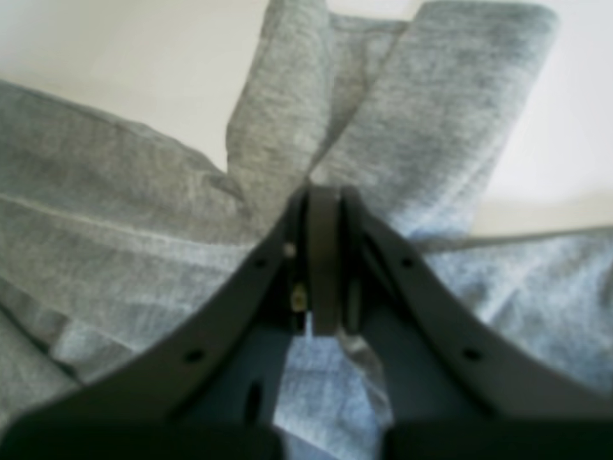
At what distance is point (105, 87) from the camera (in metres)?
0.190

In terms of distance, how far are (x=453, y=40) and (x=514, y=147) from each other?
4.5 centimetres

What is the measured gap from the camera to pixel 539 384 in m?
0.050

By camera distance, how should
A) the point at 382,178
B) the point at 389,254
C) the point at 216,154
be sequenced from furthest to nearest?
the point at 216,154, the point at 382,178, the point at 389,254

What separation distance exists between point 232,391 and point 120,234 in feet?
0.407

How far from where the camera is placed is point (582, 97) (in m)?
0.119

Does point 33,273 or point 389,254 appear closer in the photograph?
point 389,254

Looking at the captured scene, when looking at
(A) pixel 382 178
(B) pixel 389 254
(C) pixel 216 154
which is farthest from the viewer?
(C) pixel 216 154

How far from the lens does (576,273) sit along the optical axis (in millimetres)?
114

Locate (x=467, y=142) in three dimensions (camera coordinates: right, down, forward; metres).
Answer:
(0.055, -0.030, 0.114)

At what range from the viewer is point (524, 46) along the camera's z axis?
11.5 centimetres

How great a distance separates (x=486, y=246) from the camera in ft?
0.399

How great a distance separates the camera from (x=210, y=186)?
5.89 inches

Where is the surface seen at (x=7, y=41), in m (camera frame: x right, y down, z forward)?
(-0.172, -0.109, 0.215)

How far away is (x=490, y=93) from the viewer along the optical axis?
0.117 meters

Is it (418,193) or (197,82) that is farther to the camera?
(197,82)

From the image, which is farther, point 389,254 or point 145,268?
point 145,268

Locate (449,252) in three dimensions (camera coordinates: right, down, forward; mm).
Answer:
(50, 8, 119)

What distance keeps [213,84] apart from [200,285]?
0.308 ft

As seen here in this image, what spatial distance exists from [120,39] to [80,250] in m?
0.110

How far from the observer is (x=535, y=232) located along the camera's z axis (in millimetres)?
122

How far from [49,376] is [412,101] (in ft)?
0.668
